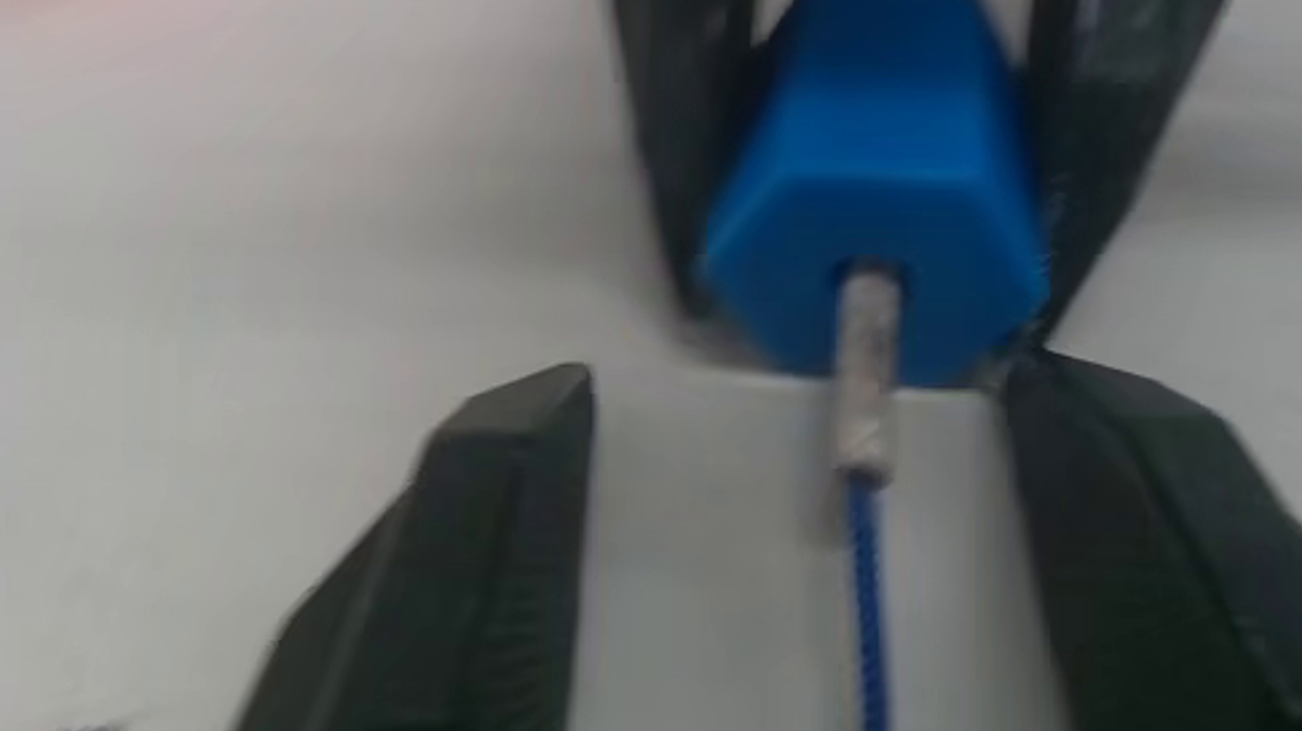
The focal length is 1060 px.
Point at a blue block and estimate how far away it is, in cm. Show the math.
Position in the image: (882, 156)
Opposite edges: (738, 171), (1029, 190)
Size in pixels = √((1029 - 738)² + (190 - 171)²) = 292 px
Physical size ≈ 2.6 cm
Depth = focal length × physical size / size in pixels = 1060 × 2.6 / 292 = 9.4 cm
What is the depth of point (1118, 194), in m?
0.093
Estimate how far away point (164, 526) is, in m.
0.101
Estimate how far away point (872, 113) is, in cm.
9.1
